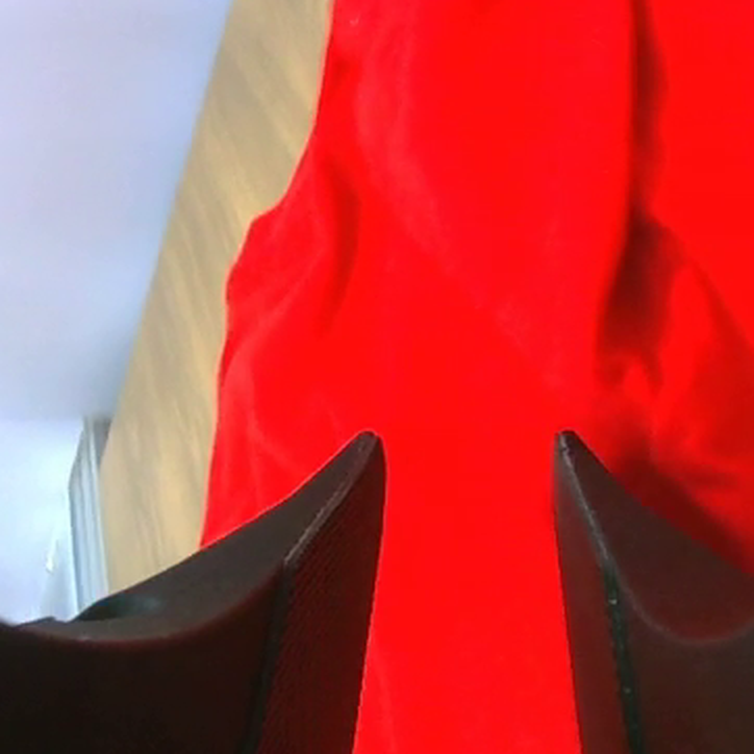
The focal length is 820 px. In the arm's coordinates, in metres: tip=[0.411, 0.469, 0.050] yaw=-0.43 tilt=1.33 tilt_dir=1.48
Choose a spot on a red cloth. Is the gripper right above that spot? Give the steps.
Red cloth: pixel (730, 161)
Spot straight below the gripper: (565, 462)
Offset right in the picture ≈ 0.045 m
Offset up in the picture ≈ 0.046 m
Picture right, in the arm's axes = (cos(yaw), sin(yaw)) = (cos(-0.43), sin(-0.43)) = (0.909, -0.417)
Picture up, in the arm's axes = (-sin(yaw), cos(yaw)) = (0.417, 0.909)
Move = offset right × picture right + offset up × picture up = 0.045 × (0.909, -0.417) + 0.046 × (0.417, 0.909) = (0.060, 0.023) m
New position = tip + move = (0.411, 0.469) + (0.060, 0.023) = (0.471, 0.492) m
Length of the move = √(0.060² + 0.023²) = 0.064 m
Lined up (within 0.02 m)? 0.064 ≥ 0.02, so no
